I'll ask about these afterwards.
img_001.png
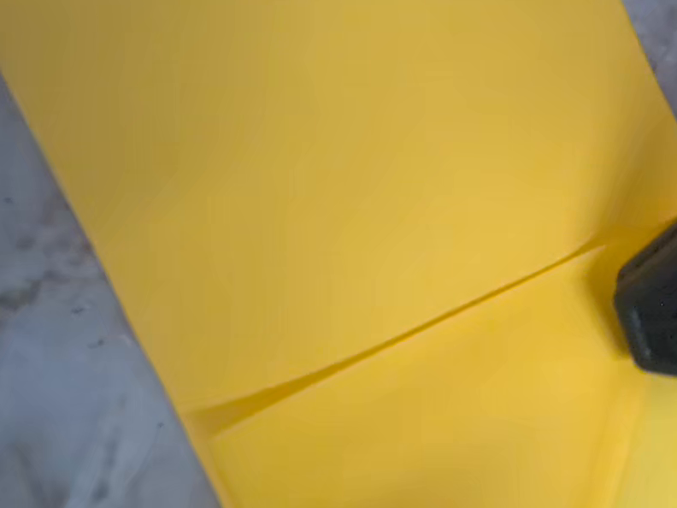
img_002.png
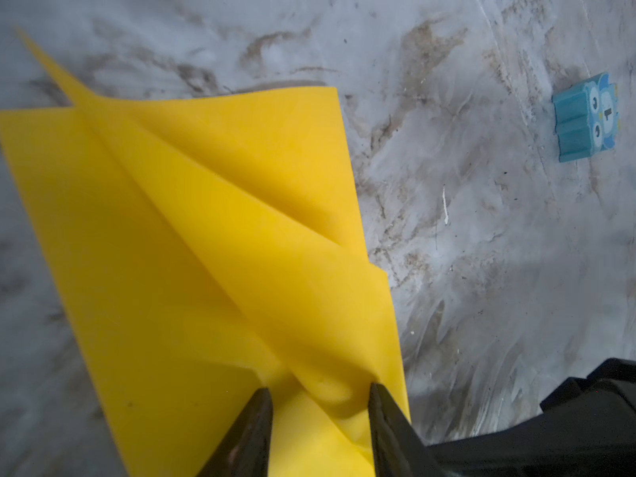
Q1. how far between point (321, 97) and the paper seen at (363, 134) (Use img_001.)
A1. About 8 mm.

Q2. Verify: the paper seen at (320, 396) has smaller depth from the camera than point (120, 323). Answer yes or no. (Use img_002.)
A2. No.

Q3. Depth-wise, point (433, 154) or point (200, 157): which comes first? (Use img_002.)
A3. Point (200, 157).

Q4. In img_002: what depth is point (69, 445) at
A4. About 69 mm.

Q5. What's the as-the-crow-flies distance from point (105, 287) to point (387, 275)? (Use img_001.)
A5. About 42 mm.

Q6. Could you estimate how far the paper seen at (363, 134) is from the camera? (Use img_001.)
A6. About 104 mm.

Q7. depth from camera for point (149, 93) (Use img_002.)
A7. About 80 mm.

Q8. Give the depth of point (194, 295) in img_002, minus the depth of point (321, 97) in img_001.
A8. -22 mm.

